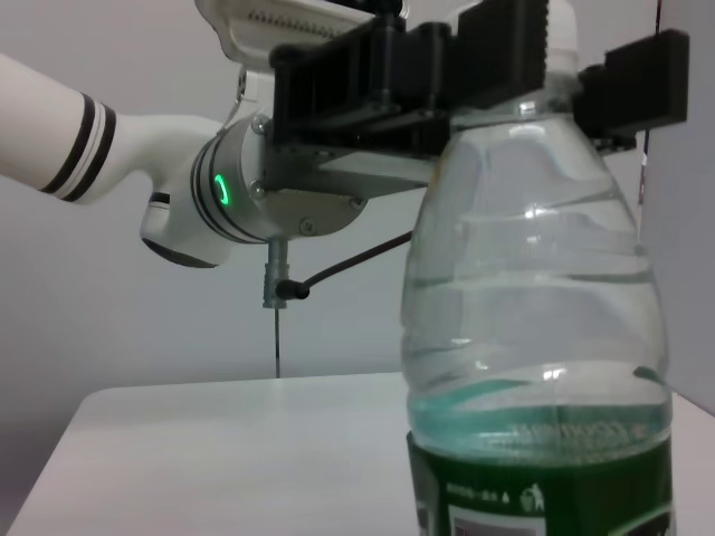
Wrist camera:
Comparing the surface at (406, 411) with the surface at (340, 518), the nearer to the camera is the surface at (340, 518).
The surface at (696, 113) lies at roughly 26.0 inches from the camera.
The 3D distance between the surface at (221, 518) and the surface at (340, 518) comes to 3.2 inches.
Comparing how far the surface at (235, 72) and the surface at (221, 518) are from the camera, the farther is the surface at (235, 72).
The straight-line distance between the surface at (235, 72) and the surface at (227, 69) is 0.3 inches.
The surface at (236, 469) appears at a camera distance of 21.1 inches.
The distance of the surface at (406, 411) from the surface at (236, 469) is about 7.1 inches.
